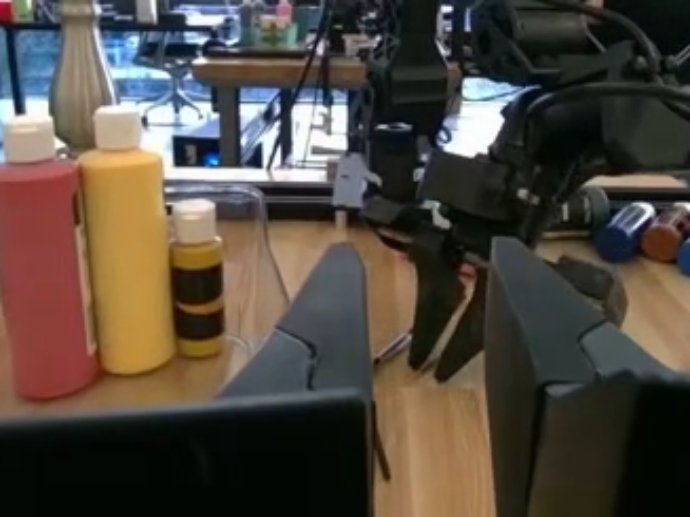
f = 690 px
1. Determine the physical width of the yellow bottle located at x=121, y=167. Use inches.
~2 inches
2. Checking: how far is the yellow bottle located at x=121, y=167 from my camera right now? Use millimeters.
~393 millimeters
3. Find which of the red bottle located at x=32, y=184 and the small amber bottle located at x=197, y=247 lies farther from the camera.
the small amber bottle
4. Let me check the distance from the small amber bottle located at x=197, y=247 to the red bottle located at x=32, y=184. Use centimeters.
~11 centimeters
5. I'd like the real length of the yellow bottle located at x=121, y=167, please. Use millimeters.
~166 millimeters
